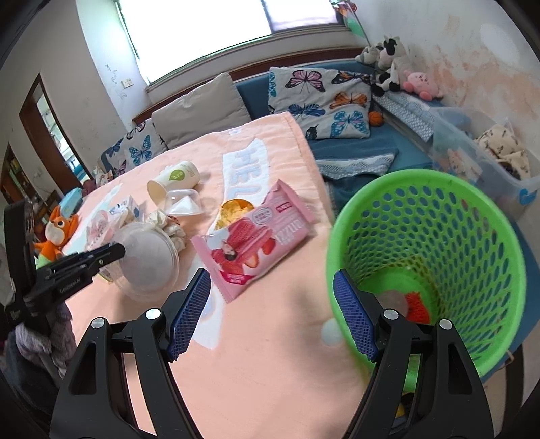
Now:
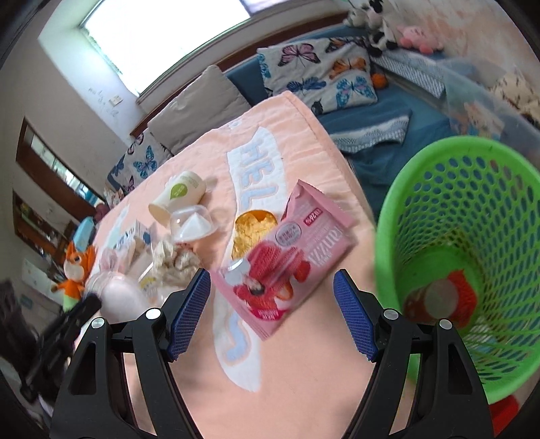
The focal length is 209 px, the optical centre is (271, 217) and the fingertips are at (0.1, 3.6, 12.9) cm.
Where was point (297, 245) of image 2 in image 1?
[268, 224]
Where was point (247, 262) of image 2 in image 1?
[227, 231]
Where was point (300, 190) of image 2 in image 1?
[278, 187]
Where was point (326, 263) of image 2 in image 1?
[288, 244]
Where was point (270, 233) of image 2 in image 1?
[249, 212]
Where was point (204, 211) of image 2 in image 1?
[195, 196]
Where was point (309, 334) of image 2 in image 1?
[267, 302]
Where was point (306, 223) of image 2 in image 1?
[278, 210]
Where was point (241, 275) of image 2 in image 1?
[220, 241]
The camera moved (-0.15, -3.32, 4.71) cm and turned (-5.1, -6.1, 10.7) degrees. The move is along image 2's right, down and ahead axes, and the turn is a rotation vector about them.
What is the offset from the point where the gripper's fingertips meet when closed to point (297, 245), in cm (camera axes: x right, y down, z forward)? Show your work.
In image 1: (268, 224)
Lens distortion: small
Without the rotation = (268, 224) rotated by (5.1, 6.1, -10.7) degrees = (290, 204)
Parallax in y = 204 - 245 = -41 px
Pixels from centre = 204 - 217 = -13 px
Depth = (focal length * move down - pixels from centre * move ahead) / parallax = (209 * (-3.32) - (-13) * 4.71) / (-41) = (-693.88 - (-61.23)) / (-41) = -632.65 / (-41) = 15.4 cm
Right of the camera = (x - centre x) * depth / focal length = (297 - 271) * 15.4 / 209 = 1.9 cm
Down from the camera = (y - centre y) * depth / focal length = (245 - 217) * 15.4 / 209 = 2.1 cm
Offset = (right, down, depth) - fingertips = (1.9, 2.1, 15.4) - (0.1, 3.6, 12.9) = (1.8, -1.5, 2.5) cm
Would the fingertips close on that exact spot? no
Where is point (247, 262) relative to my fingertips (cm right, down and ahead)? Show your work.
In image 1: (227, 231)
Lens distortion: small
Without the rotation = (227, 231) rotated by (5.1, 6.1, -10.7) degrees = (251, 218)
Parallax in y = 218 - 262 = -44 px
Pixels from centre = 218 - 217 = 1 px
Depth = (focal length * move down - pixels from centre * move ahead) / parallax = (209 * (-3.32) - 1 * 4.71) / (-44) = (-693.88 - 4.71) / (-44) = -698.59 / (-44) = 15.9 cm
Right of the camera = (x - centre x) * depth / focal length = (247 - 271) * 15.9 / 209 = -1.8 cm
Down from the camera = (y - centre y) * depth / focal length = (262 - 217) * 15.9 / 209 = 3.4 cm
Offset = (right, down, depth) - fingertips = (-1.8, 3.4, 15.9) - (0.1, 3.6, 12.9) = (-1.9, -0.2, 3.0) cm
Would the fingertips close on that exact spot? no
